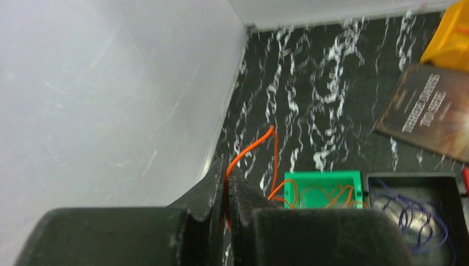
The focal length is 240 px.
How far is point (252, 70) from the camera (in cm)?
64.7
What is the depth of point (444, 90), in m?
0.409
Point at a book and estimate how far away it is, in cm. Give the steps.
Location: (424, 118)
Opposite edges: (420, 146), (446, 69)
Size in pixels = sqrt((446 - 420)^2 + (146 - 69)^2) = 81 px
Physical size: about 14.5 cm
Distance from the camera = focal length * physical size / size in pixels = 240 * 14.5 / 81 = 43.0 cm
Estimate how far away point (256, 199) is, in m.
0.084
